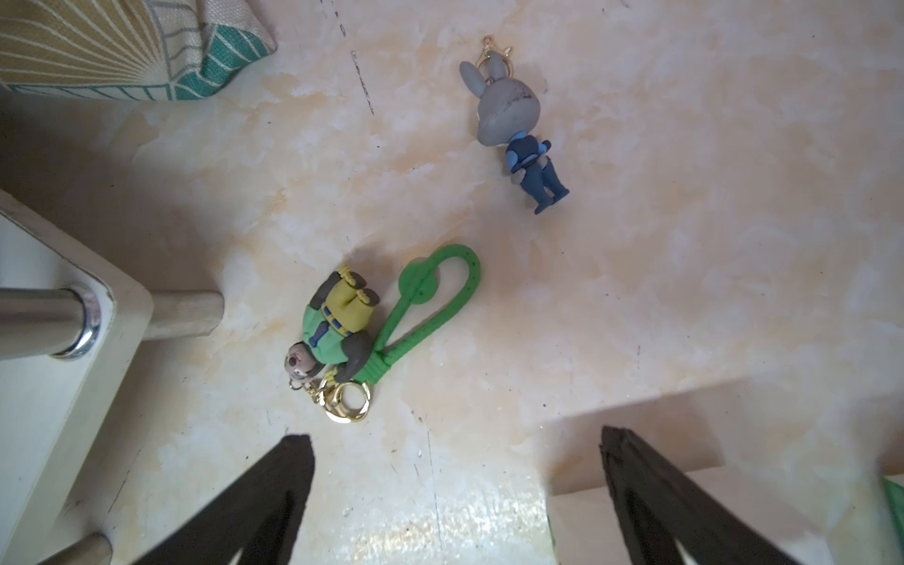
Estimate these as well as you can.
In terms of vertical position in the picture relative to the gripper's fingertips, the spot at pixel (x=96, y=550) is further down.
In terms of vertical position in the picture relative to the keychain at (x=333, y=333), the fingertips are further down.
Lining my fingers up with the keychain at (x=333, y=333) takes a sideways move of 6.6 cm to the left.
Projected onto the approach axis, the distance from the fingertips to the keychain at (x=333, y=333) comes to 7.5 cm.
